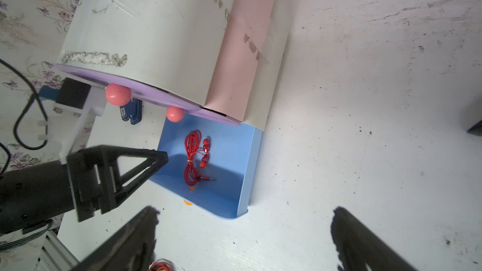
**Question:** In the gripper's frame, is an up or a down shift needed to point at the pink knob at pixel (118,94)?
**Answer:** Up.

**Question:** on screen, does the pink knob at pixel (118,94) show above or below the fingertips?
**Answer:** Above.

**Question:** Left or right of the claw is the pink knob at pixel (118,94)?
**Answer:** Left.

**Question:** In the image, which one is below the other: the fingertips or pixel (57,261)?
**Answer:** Pixel (57,261).

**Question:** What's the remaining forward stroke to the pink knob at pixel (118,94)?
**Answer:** Approx. 3.9 inches.

